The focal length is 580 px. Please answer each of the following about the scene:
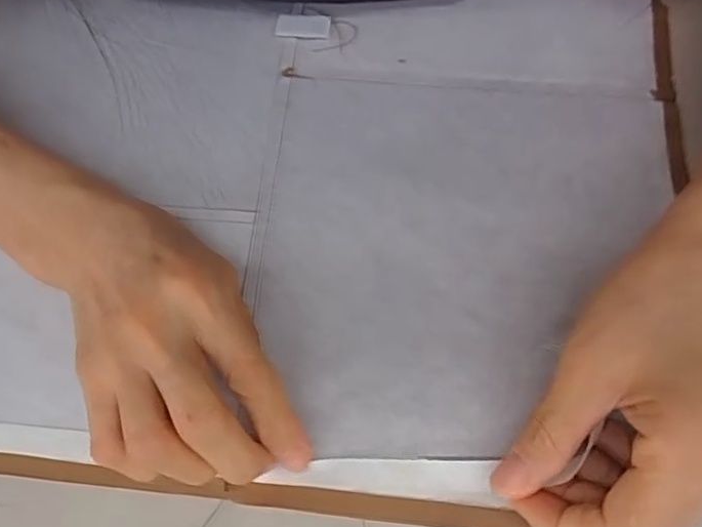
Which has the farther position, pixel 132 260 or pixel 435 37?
pixel 435 37

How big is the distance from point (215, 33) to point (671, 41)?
27.4 centimetres

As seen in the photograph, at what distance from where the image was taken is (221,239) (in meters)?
0.293

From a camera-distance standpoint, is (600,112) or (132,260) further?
(600,112)

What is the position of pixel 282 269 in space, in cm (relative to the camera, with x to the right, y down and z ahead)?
(-3.4, 0.3, 28.6)

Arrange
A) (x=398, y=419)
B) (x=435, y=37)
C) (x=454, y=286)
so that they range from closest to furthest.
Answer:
(x=398, y=419) < (x=454, y=286) < (x=435, y=37)

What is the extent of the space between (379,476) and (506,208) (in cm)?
14.6

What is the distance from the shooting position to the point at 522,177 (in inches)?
12.11

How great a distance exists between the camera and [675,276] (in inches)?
8.15

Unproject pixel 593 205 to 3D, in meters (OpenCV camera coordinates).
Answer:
(0.123, -0.030, 0.302)

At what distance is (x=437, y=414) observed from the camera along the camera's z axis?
252mm

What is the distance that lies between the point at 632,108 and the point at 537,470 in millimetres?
217

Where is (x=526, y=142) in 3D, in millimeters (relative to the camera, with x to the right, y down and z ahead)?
(94, -66, 319)

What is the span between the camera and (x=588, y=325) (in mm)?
221

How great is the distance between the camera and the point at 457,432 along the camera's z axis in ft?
0.817

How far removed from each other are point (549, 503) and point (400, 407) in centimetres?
6.8

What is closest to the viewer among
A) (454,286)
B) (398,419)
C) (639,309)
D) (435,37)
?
(639,309)

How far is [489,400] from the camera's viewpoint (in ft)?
0.850

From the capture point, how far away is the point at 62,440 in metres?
0.244

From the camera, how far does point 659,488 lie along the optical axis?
186 mm

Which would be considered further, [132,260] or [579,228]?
[579,228]

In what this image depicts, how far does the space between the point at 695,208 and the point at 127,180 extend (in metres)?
0.260
